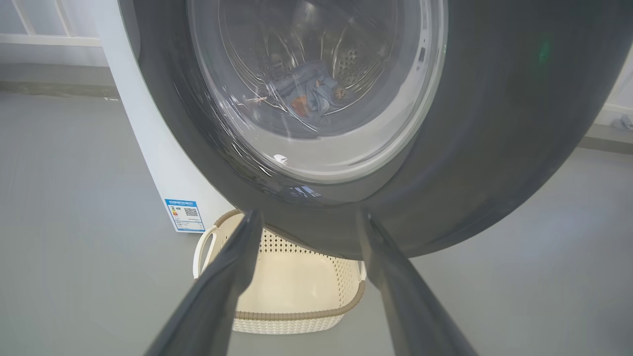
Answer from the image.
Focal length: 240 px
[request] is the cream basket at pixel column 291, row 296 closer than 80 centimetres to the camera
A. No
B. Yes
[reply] B
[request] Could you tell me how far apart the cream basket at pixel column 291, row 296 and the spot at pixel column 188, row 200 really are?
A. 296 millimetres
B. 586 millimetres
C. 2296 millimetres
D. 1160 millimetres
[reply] A
